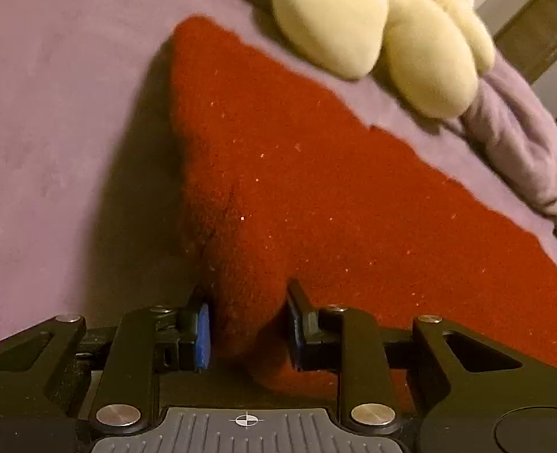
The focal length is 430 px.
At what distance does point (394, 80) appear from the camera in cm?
55.4

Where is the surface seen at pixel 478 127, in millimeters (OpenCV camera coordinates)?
(332, -155, 645)

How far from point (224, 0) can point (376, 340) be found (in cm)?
43.9

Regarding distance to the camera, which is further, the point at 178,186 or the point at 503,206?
the point at 503,206

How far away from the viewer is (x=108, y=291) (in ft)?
0.562

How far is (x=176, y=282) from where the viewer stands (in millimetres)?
197

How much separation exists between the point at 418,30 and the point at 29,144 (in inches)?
20.16

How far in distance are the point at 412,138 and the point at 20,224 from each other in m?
0.467

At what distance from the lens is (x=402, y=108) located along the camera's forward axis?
0.558 metres

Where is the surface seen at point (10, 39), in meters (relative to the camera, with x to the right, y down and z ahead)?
(-0.162, -0.111, 0.207)

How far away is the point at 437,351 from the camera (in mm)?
84

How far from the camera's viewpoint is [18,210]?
16.2 centimetres

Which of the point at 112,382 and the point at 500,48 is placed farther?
the point at 500,48

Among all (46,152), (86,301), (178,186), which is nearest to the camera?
(86,301)

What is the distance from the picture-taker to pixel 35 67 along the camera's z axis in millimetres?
210

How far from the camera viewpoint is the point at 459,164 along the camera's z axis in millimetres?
576

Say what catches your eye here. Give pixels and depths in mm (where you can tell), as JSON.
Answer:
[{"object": "red fuzzy knit garment", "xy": [336, 185]}, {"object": "cream flower-shaped cushion", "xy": [382, 18], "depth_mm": 506}]

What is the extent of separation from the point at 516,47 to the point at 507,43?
16.1 cm
